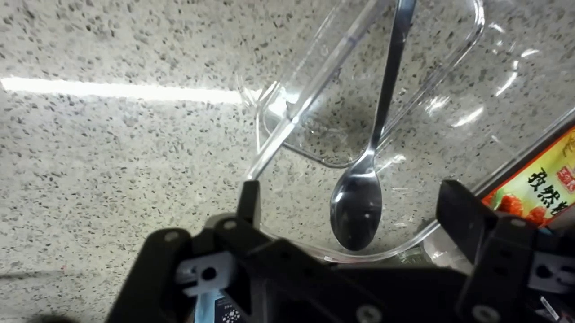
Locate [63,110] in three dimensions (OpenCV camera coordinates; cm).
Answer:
(-14.5, -3.3, 21.1)

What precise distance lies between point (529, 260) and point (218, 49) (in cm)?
18.4

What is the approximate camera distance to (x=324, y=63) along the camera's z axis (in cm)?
21.9

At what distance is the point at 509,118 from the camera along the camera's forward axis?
0.895ft

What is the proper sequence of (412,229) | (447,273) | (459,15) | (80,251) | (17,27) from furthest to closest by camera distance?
(412,229) → (80,251) → (459,15) → (17,27) → (447,273)

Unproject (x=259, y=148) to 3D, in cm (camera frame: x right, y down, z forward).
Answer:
(-2.3, -1.0, 25.3)

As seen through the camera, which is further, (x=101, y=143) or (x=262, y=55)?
(x=101, y=143)

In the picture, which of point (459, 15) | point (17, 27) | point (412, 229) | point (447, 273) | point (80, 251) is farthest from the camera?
point (412, 229)

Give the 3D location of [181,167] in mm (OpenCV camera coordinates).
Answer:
(-83, 4, 252)

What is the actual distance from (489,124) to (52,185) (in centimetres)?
34.7

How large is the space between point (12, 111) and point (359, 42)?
224 millimetres

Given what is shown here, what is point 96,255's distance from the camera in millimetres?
299

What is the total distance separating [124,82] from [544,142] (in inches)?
13.65

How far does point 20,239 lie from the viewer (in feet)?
0.895

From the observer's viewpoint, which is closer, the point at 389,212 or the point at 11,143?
the point at 11,143

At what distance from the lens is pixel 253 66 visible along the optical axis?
0.212m

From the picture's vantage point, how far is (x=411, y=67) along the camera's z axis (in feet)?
0.754

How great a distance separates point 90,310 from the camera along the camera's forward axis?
1.144 ft

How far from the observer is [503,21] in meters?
0.219

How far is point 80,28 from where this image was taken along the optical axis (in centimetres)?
18.4

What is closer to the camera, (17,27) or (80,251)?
(17,27)

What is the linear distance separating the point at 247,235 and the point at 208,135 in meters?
0.143

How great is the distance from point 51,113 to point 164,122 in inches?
2.68
